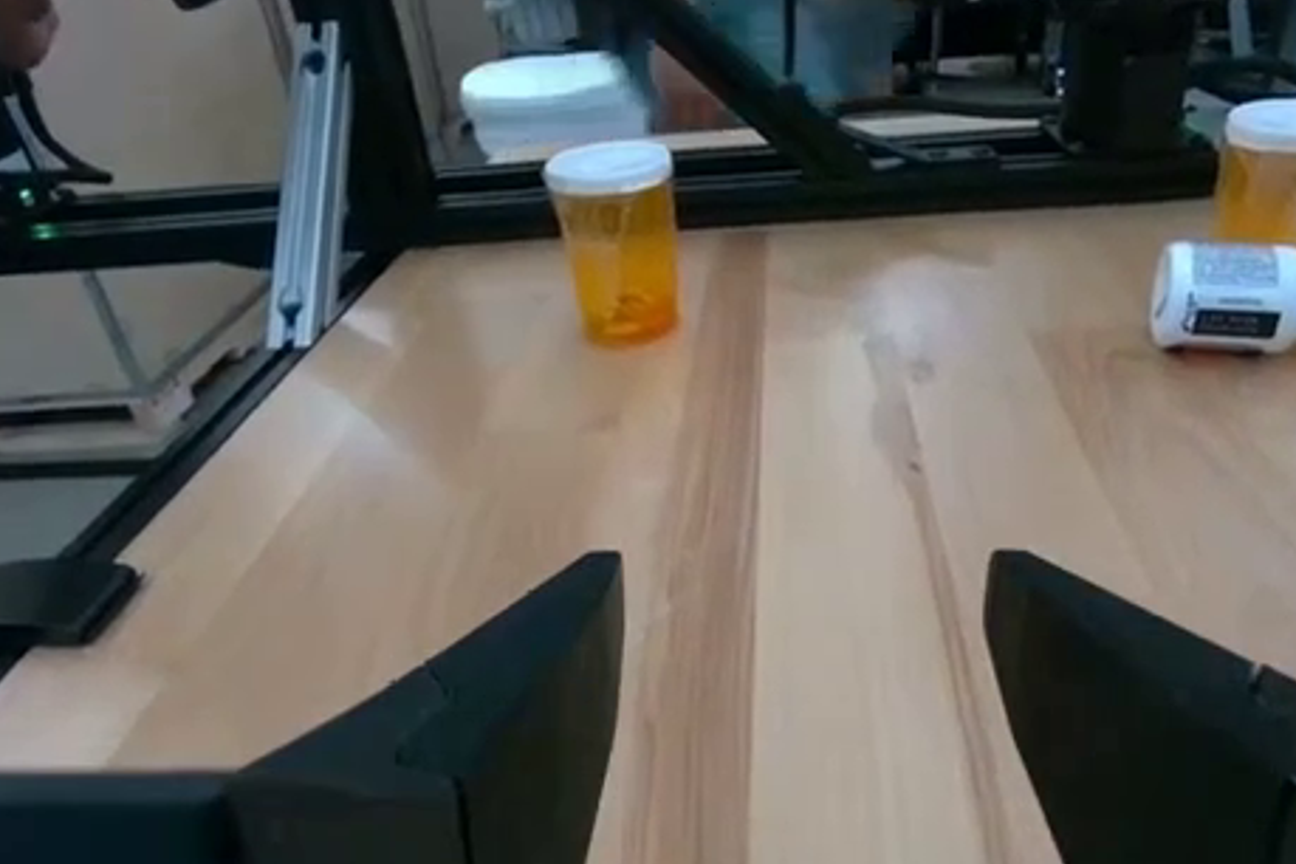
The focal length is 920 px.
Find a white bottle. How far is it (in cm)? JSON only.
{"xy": [1249, 297], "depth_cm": 28.3}
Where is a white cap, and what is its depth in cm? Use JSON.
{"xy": [1272, 125], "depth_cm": 29.7}
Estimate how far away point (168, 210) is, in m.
0.483
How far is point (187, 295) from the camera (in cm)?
200.0
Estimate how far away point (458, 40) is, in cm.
328.2
